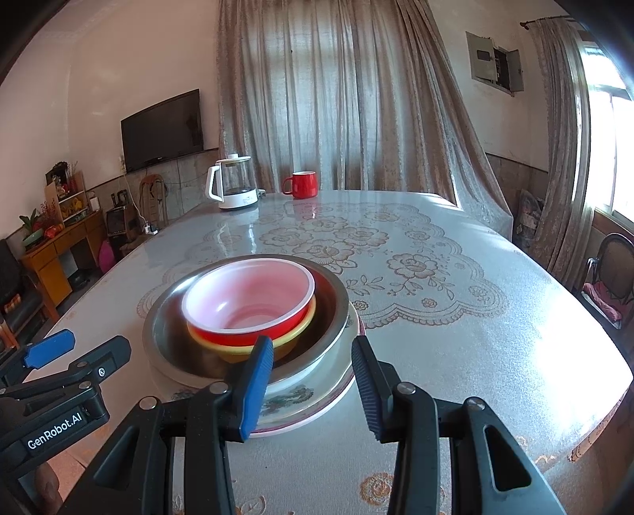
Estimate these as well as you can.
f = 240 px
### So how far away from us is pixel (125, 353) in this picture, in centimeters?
11.8 centimetres

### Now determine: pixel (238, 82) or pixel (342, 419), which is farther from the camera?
Pixel (238, 82)

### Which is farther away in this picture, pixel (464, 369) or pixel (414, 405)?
Pixel (464, 369)

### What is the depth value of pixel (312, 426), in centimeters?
16.3 centimetres

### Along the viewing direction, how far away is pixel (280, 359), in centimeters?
17.1 centimetres

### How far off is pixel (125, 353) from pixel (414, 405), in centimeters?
16.1 centimetres

